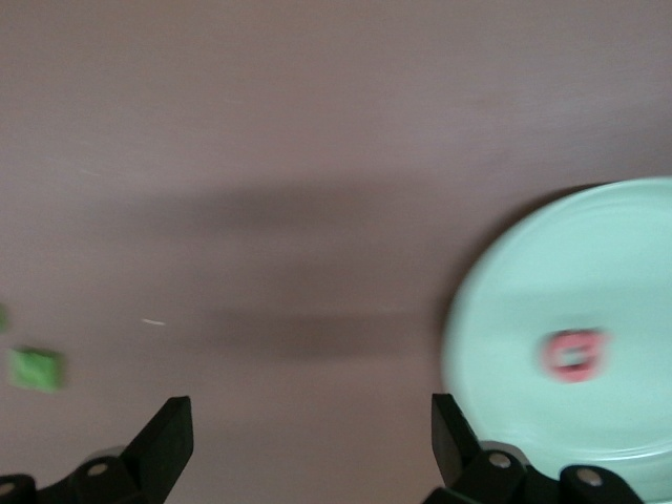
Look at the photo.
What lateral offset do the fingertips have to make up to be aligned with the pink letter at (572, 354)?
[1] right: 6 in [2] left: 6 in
1
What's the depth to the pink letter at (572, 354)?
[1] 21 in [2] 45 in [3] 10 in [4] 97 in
3
